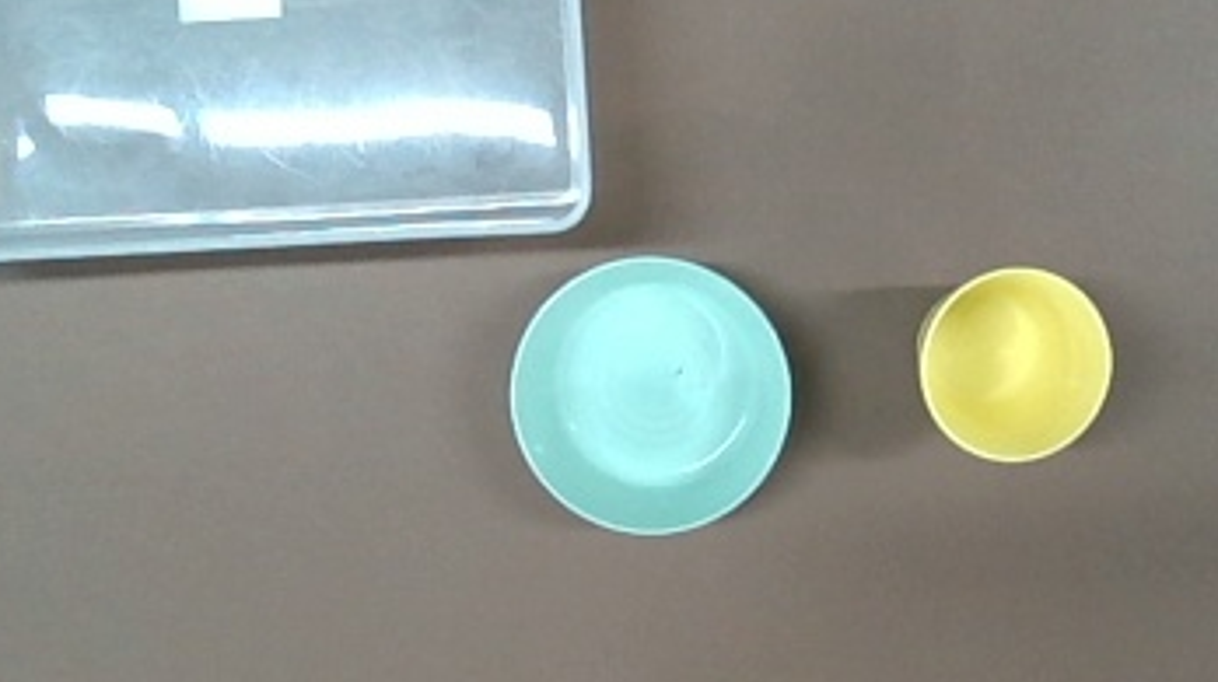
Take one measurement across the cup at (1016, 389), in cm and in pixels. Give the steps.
Real size ≈ 8.0 cm
Edge pixels: (1016, 267), (1016, 463)
Apparent size = 463 - 267 = 196 px
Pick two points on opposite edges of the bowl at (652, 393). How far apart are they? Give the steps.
Real size ≈ 12.2 cm
Edge pixels: (512, 395), (792, 395)
Apparent size = 792 - 512 = 280 px
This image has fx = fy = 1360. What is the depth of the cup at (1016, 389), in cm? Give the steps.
Distance from the camera = focal length * real size / apparent size = 1360 * 8.0 / 196 = 55.5 cm
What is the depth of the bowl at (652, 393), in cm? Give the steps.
Distance from the camera = focal length * real size / apparent size = 1360 * 12.2 / 280 = 59.3 cm
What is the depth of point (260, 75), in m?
0.60
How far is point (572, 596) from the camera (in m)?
0.63
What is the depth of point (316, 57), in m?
0.60
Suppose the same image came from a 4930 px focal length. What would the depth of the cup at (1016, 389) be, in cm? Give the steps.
Distance from the camera = focal length * real size / apparent size = 4930 * 8.0 / 196 = 201.2 cm
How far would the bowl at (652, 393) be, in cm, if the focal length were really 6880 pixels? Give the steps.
Distance from the camera = focal length * real size / apparent size = 6880 * 12.2 / 280 = 299.8 cm
